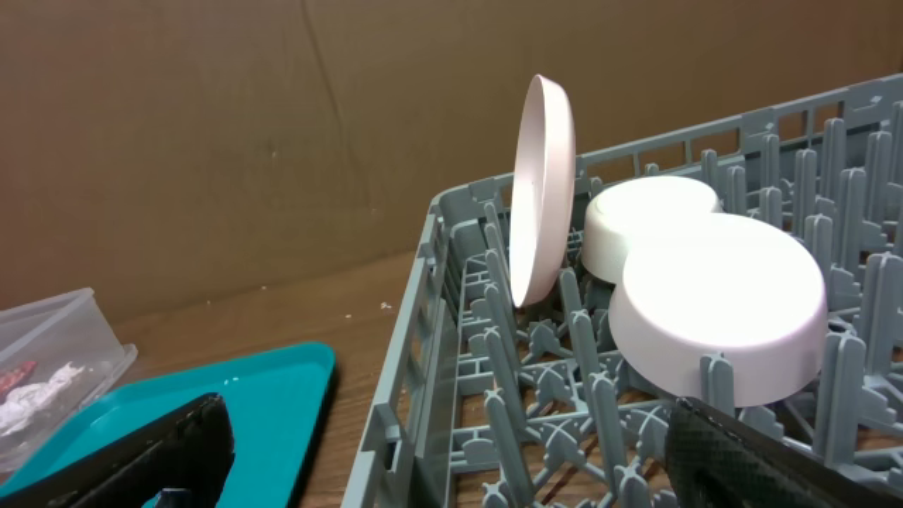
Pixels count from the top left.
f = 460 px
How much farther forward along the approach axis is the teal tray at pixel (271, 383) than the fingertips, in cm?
Around 28.7 cm forward.
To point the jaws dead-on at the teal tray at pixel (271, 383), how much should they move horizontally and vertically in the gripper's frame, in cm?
The gripper should go 17.8 cm to the left and 23.8 cm down.
